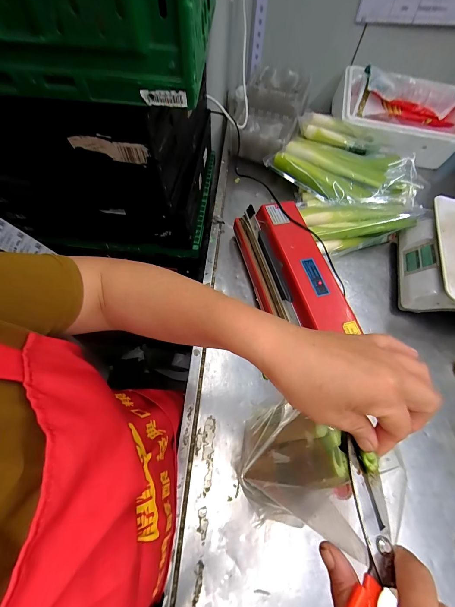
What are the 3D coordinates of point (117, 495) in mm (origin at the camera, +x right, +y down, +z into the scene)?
(-85, 148, 205)

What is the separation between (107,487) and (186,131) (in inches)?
24.49

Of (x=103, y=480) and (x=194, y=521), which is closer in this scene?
(x=103, y=480)

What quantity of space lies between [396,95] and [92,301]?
1112mm

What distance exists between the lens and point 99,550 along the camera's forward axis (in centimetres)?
19.5

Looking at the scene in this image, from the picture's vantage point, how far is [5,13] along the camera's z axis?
287mm

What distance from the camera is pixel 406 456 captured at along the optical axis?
1.541ft

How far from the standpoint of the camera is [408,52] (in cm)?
86.6

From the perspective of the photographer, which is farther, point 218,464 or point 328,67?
point 328,67

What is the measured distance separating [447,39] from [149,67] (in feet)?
3.53

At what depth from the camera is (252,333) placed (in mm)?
200

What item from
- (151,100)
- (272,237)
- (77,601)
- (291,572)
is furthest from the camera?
(272,237)

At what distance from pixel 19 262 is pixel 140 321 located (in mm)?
109

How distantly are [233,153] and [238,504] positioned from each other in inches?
36.33

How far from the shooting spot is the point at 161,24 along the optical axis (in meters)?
0.28

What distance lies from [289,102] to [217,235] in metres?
0.52

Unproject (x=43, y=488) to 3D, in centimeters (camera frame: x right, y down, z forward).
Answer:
(-10.7, 10.7, 15.5)

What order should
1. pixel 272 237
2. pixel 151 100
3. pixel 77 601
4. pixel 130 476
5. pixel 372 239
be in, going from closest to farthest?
pixel 77 601, pixel 130 476, pixel 151 100, pixel 272 237, pixel 372 239

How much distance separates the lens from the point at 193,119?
24.39 inches

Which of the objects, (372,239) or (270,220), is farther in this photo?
(372,239)

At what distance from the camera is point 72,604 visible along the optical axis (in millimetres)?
168

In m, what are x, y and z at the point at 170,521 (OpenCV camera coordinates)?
(-0.070, 0.266, 0.325)

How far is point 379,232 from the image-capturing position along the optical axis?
2.205 ft
